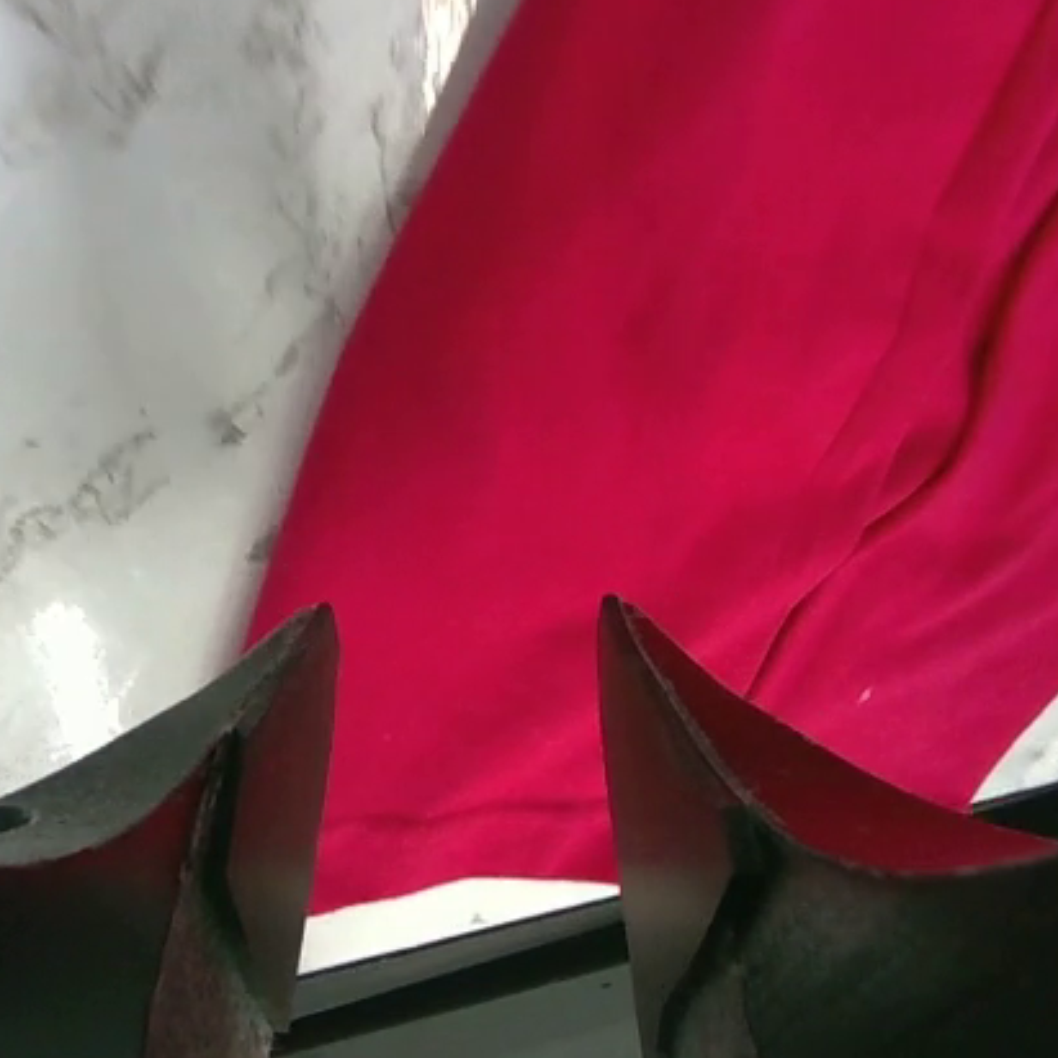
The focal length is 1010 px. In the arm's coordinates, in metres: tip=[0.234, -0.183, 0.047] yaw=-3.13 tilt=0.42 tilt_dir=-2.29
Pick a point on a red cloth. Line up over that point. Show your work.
Red cloth: pixel (827, 302)
Spot straight below the gripper: (402, 494)
Error right in the picture ≈ 0.076 m
Error up in the picture ≈ 0.029 m
Picture right, in the arm's axes = (cos(yaw), sin(yaw)) = (cos(-3.13), sin(-3.13)) = (-1.000, -0.012)
Picture up, in the arm's axes = (-sin(yaw), cos(yaw)) = (0.012, -1.000)
Move = error right × picture right + error up × picture up = 0.076 × (-1.000, -0.012) + 0.029 × (0.012, -1.000) = (-0.076, -0.030) m
Target = tip + move = (0.234, -0.183) + (-0.076, -0.030) = (0.158, -0.213) m
Length of the move = √((-0.076)² + (-0.030)²) = 0.082 m
Already lined up (within 0.02 m)? 0.082 ≥ 0.02, so no
